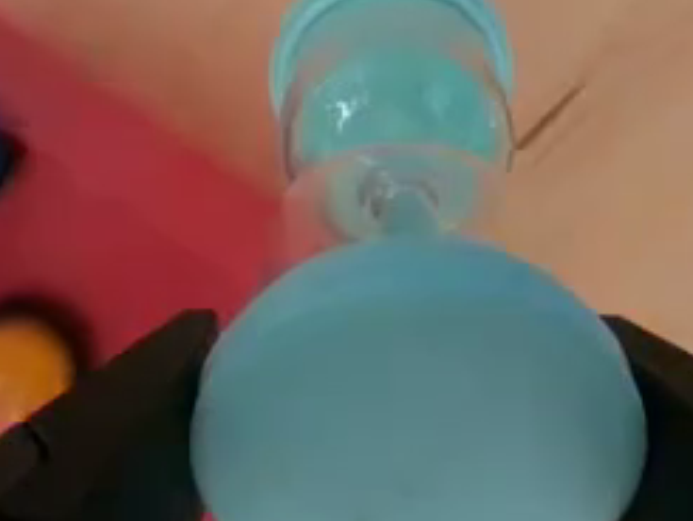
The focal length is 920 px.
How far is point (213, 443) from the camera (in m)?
0.088
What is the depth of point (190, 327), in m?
0.100
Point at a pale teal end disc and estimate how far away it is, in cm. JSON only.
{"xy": [420, 437], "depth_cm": 8.7}
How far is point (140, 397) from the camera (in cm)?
8.0
